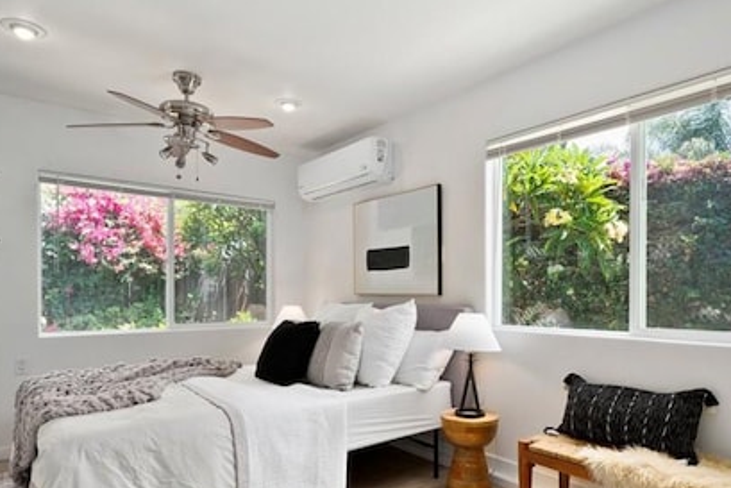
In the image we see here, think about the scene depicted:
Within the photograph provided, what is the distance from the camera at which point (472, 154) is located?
10.7ft

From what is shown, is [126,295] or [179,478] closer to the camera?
[179,478]

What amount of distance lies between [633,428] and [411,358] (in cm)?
140

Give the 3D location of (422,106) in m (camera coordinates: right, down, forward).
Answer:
(0.44, -0.99, 3.68)

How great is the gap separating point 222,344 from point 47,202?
1.67 metres

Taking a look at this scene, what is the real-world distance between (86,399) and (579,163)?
9.12ft

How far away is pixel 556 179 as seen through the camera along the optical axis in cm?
285

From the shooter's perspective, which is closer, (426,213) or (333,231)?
(426,213)

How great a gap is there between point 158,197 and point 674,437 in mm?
4061

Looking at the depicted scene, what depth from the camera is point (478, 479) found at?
8.50 ft

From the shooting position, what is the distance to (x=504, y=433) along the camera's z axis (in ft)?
9.34

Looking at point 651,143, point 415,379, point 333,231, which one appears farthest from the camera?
point 333,231

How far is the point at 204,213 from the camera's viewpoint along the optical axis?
4.57 m

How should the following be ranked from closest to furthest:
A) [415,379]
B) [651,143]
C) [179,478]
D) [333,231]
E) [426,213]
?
[179,478] < [651,143] < [415,379] < [426,213] < [333,231]

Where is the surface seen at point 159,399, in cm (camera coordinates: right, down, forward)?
(-99, 77, 244)

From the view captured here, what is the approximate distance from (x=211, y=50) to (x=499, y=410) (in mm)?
2672

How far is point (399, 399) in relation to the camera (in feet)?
9.23

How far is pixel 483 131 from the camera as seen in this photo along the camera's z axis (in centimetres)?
320

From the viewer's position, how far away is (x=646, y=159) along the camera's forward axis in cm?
241

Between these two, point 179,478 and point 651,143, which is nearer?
point 179,478

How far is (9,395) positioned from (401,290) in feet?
9.25

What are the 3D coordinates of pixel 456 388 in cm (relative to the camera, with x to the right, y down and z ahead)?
(62, 98, 317)

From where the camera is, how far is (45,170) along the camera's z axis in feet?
12.6
